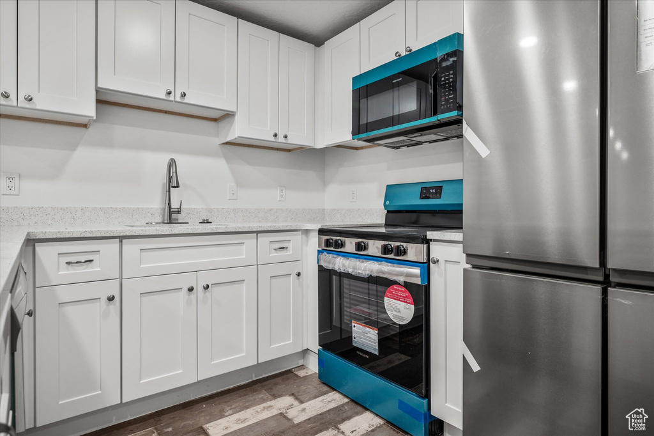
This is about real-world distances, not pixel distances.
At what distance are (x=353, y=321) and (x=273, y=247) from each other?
679 mm

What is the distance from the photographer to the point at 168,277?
1.94 metres

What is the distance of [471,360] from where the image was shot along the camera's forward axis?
1.30m

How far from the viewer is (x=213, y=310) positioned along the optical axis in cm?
209

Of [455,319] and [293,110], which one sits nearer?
[455,319]

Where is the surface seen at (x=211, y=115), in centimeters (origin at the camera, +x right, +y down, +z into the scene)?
(-78, -70, 255)

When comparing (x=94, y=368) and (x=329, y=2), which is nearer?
(x=94, y=368)

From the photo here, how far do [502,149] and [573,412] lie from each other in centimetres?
78

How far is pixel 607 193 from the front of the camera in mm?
984

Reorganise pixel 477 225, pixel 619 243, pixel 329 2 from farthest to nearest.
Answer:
pixel 329 2 → pixel 477 225 → pixel 619 243

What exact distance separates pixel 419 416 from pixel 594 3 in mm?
1632

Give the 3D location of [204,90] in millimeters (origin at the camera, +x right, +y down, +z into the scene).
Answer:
(-756, -788, 2326)

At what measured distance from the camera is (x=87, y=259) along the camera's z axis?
1.72 meters

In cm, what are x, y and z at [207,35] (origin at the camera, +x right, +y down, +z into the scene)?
(-74, -113, 233)

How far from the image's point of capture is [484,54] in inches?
48.4

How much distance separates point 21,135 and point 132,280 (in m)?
1.02

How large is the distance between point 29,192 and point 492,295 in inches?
91.3

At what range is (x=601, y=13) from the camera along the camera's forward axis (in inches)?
39.0

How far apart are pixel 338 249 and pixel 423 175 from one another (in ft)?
2.63

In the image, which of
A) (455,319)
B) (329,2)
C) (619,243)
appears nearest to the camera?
(619,243)

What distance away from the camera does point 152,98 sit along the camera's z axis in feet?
7.08

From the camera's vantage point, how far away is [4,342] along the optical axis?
2.03 feet

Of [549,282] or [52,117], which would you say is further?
[52,117]
